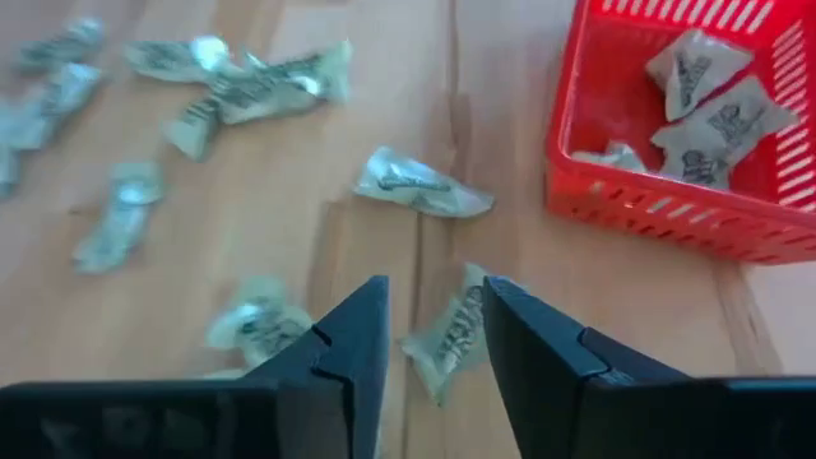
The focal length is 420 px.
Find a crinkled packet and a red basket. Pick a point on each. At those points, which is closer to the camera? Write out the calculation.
Crinkled packet: at (398, 180), depth ≈ 18.2 cm
Red basket: at (749, 223), depth ≈ 13.0 cm
Compare the depths: 13.0 < 18.2
Answer: red basket
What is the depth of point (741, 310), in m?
0.160
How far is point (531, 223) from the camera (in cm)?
17.9
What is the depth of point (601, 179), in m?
0.127
